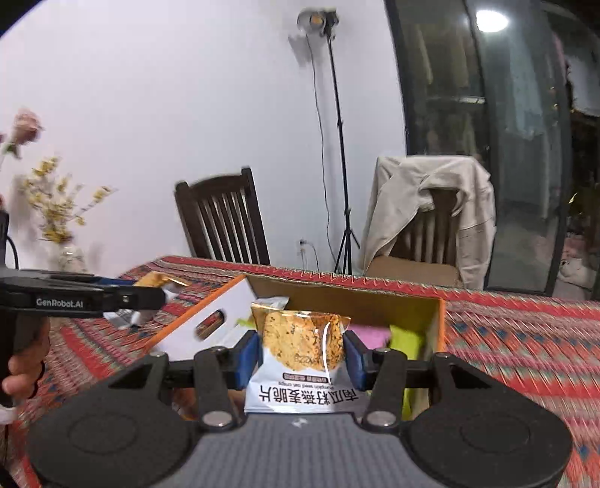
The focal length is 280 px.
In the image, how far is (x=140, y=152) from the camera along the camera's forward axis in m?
0.708

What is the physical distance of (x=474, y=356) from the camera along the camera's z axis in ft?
1.019

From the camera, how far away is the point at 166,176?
813 mm

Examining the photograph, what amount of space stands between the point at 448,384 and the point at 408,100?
1.858 m

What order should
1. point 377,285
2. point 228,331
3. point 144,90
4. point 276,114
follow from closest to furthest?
point 228,331, point 377,285, point 144,90, point 276,114

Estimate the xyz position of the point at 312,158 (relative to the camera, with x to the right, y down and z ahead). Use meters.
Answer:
(0.069, -0.669, 1.564)

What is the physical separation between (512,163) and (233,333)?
216.8 centimetres

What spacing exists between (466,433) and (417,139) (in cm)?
191.9

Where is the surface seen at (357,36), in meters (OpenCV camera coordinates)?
(0.353, -1.473, 1.260)

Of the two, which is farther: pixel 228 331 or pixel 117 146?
pixel 117 146

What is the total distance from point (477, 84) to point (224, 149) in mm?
1668

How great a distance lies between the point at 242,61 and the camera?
1000mm

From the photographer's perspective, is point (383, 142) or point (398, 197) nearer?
point (398, 197)

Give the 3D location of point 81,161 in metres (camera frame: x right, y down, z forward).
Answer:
(-0.603, -0.301, 0.542)

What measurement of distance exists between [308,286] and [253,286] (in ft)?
0.347

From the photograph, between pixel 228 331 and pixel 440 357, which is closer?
pixel 440 357

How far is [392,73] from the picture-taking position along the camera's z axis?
4.373 ft

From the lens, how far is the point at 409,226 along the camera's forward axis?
1.092m

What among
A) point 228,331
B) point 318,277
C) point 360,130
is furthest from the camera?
point 360,130

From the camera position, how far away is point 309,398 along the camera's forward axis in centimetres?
10.6

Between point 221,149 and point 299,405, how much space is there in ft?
3.594

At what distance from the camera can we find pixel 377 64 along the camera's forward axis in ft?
4.338

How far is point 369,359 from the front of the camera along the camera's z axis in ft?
0.324
